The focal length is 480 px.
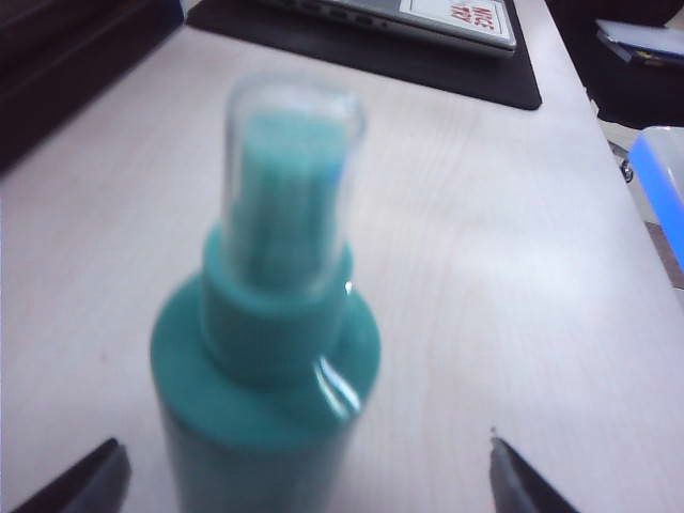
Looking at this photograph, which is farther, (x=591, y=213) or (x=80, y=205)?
(x=591, y=213)

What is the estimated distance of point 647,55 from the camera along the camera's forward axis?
1169 millimetres

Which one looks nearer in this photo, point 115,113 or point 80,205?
point 80,205

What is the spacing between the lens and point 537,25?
1.620 feet

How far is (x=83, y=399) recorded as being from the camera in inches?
6.02

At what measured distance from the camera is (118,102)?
0.268m

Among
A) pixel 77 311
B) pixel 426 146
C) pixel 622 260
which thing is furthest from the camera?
pixel 426 146

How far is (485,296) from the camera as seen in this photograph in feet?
0.706

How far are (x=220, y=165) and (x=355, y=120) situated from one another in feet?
0.301

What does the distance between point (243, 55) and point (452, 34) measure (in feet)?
0.532

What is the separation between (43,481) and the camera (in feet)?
0.442

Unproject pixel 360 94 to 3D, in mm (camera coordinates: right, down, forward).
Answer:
(6, -109, 325)

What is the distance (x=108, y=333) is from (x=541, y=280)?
0.606ft

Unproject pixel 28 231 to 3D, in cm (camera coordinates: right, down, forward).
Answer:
(-12.9, -1.1, 19.5)

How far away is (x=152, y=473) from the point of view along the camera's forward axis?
141 millimetres

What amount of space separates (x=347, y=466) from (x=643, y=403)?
0.122 m

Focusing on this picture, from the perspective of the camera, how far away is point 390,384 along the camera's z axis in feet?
0.577

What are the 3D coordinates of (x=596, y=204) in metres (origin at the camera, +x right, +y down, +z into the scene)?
(0.143, -0.031, 0.284)

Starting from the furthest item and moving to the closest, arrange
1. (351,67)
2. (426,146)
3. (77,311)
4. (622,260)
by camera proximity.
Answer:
(351,67) → (426,146) → (622,260) → (77,311)

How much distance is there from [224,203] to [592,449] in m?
0.176

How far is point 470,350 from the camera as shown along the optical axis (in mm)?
194

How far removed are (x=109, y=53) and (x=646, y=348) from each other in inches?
12.30

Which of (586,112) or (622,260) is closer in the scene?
(622,260)
